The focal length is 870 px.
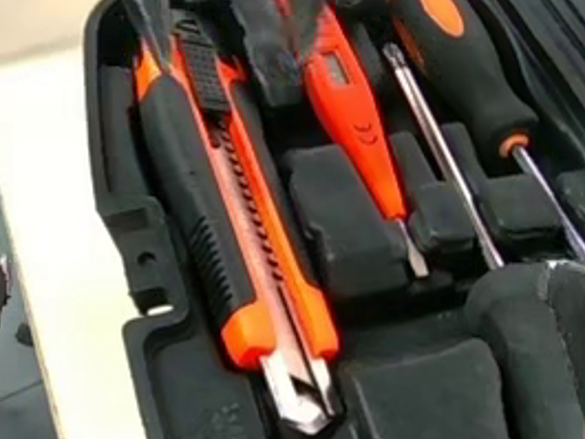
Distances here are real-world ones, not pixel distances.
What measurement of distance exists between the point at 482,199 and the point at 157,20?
10.0cm

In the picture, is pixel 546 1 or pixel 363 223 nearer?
pixel 363 223

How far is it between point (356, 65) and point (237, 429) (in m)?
0.13

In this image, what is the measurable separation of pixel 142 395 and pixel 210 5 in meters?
0.15

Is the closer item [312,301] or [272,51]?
[312,301]

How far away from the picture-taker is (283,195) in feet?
0.80

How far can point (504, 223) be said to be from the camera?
234 millimetres

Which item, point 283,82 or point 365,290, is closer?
point 365,290

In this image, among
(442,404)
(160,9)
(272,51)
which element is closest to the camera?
(442,404)

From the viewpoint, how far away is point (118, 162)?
9.73 inches

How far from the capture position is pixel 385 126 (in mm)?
271

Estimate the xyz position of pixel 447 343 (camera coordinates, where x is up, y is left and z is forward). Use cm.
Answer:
(-3.0, -3.8, 21.6)

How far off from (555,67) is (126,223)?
0.13 metres

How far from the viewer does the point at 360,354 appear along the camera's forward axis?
22.3cm

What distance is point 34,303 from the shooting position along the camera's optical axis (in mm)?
245

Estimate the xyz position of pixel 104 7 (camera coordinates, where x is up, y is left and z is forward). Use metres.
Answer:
(0.069, 0.061, 0.284)

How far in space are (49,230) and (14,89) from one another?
0.07 meters

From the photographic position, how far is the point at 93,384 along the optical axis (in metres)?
0.23

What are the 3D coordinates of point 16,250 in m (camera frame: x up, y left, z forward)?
(-0.009, 0.083, 0.258)

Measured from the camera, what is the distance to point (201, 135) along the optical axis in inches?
9.83

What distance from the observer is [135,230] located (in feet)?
0.76

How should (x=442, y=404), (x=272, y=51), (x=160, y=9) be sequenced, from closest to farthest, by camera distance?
1. (x=442, y=404)
2. (x=160, y=9)
3. (x=272, y=51)

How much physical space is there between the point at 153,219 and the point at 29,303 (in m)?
0.05
